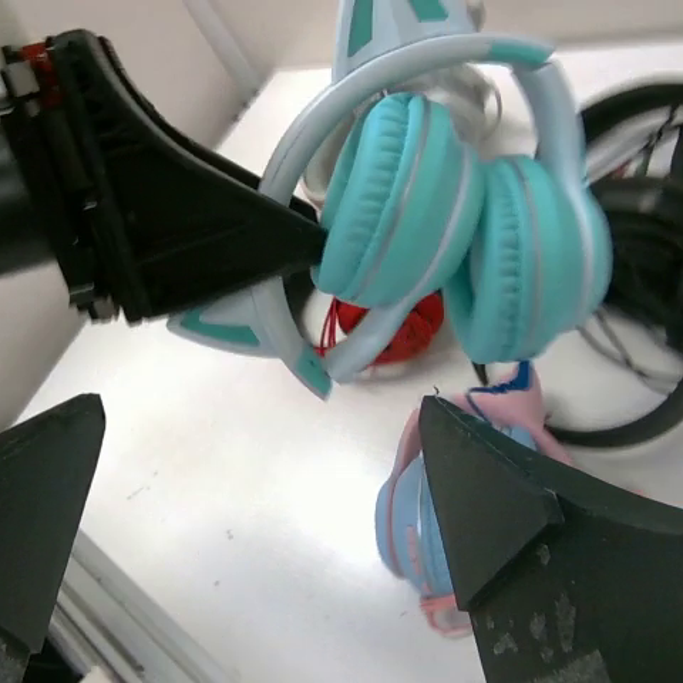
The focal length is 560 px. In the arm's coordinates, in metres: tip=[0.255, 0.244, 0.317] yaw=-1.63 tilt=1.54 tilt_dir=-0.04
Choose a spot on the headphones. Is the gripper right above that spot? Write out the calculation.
Headphones: pixel (505, 234)
Going straight down, the gripper lands at: (500, 618)
Offset right in the picture ≈ 0.073 m
Offset up in the picture ≈ 0.084 m
Picture right, in the arm's axes = (cos(yaw), sin(yaw)) = (cos(-1.63), sin(-1.63)) = (-0.059, -0.998)
Picture up, in the arm's axes = (-sin(yaw), cos(yaw)) = (0.998, -0.059)
Move = offset right × picture right + offset up × picture up = 0.073 × (-0.059, -0.998) + 0.084 × (0.998, -0.059) = (0.080, -0.078) m
New position = tip + move = (0.255, 0.244) + (0.080, -0.078) = (0.335, 0.166) m
Length of the move = √(0.080² + (-0.078)²) = 0.112 m
Lined up (within 0.02 m)? 0.112 ≥ 0.02, so no
